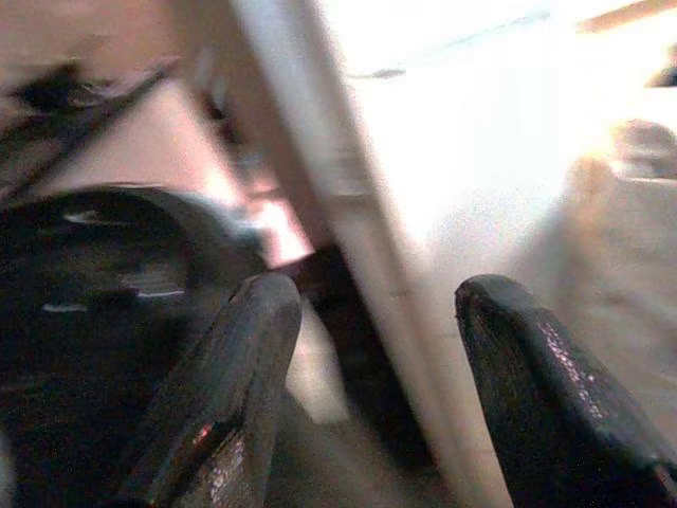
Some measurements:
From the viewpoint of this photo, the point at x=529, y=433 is seven centimetres away.
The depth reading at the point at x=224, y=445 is six centimetres.
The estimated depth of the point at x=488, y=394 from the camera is nine centimetres.
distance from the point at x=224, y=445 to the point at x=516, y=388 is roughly five centimetres
